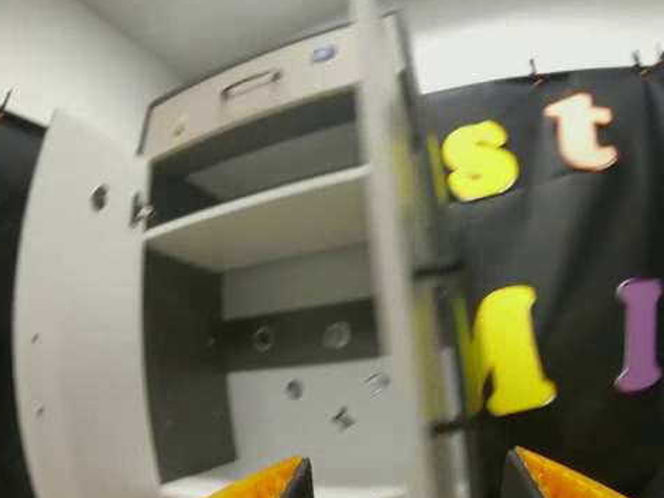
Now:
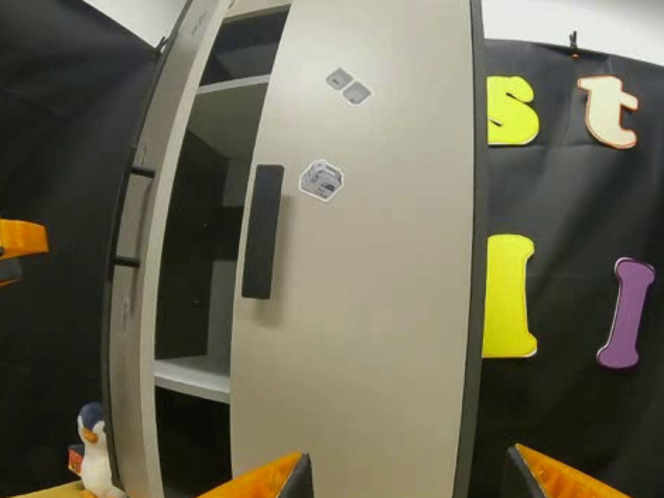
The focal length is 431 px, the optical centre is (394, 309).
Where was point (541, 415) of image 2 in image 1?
[573, 451]
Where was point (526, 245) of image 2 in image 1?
[526, 294]
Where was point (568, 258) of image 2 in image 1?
[571, 295]
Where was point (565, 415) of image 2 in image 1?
[597, 447]
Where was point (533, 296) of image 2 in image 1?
[542, 343]
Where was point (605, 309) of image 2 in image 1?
[617, 336]
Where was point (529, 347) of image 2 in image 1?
[546, 394]
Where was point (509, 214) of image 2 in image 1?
[502, 266]
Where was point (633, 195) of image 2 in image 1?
[624, 212]
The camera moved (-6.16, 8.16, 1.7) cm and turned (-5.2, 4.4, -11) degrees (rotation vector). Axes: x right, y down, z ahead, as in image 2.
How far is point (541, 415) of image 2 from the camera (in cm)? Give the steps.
Match in image 1: (573, 451)
Lens distortion: too large to triangulate
Estimated depth: about 90.6 cm
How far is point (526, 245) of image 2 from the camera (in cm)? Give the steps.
Match in image 1: (526, 294)
Lens distortion: too large to triangulate
Estimated depth: about 90.1 cm
